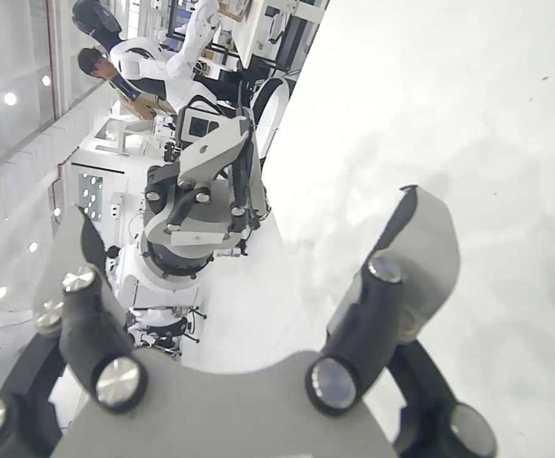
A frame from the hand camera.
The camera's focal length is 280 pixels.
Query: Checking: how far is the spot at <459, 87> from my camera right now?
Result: 7.5in or so.
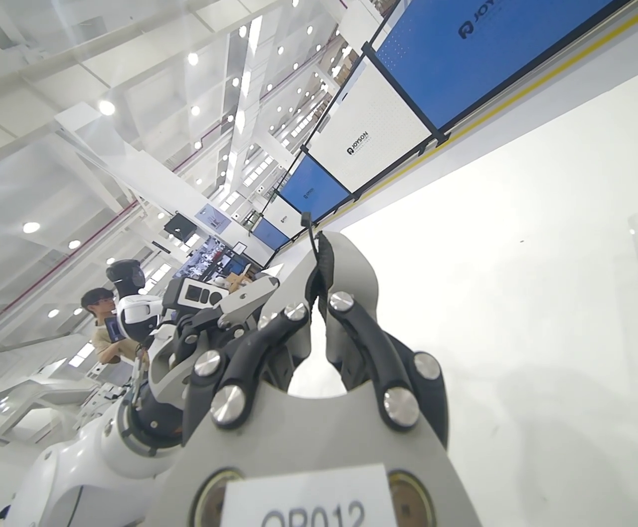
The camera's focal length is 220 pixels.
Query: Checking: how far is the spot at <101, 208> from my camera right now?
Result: 168.5in or so.
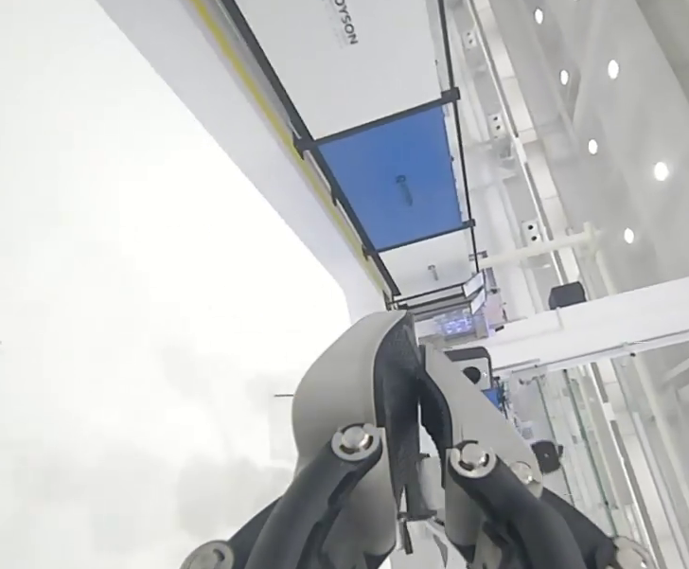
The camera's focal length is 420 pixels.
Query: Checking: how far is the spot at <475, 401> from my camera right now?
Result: 3.8in or so.
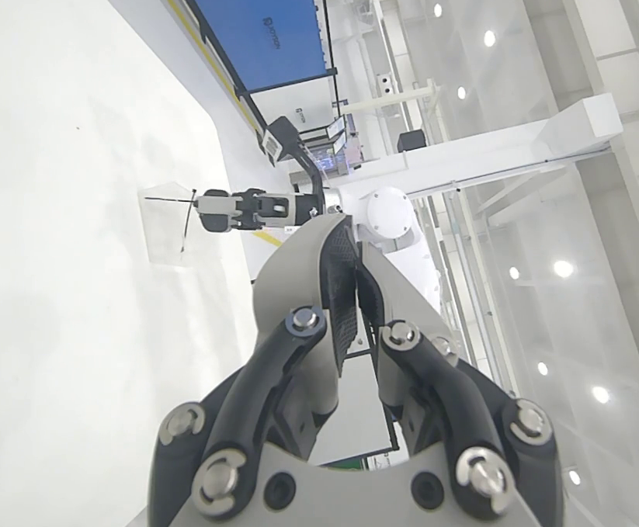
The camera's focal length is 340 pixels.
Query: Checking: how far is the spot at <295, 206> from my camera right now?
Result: 17.6in or so.
